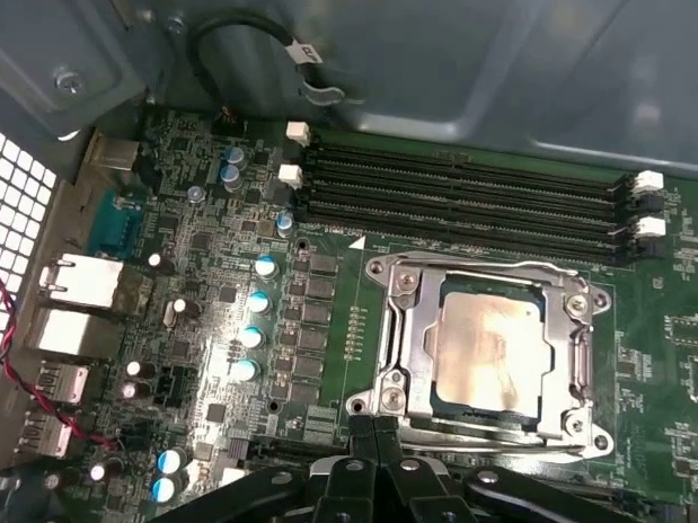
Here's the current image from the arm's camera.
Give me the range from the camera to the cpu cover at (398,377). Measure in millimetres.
172 mm
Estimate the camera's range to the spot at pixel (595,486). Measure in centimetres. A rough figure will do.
17 cm
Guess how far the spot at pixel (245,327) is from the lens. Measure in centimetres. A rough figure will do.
18 cm
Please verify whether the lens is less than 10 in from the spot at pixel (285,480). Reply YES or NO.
YES
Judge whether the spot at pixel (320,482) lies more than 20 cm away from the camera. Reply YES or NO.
NO
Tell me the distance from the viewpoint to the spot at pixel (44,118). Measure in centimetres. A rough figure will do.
14 cm
